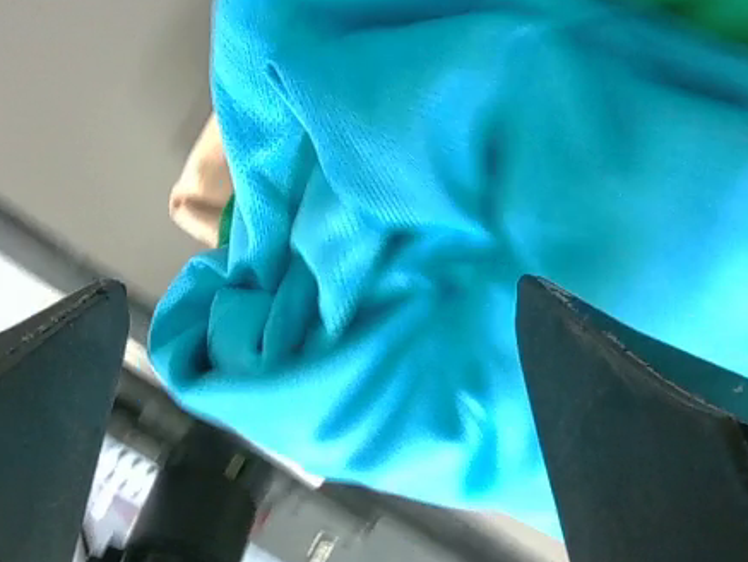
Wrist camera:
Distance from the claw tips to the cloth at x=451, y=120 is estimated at 4.8 cm.
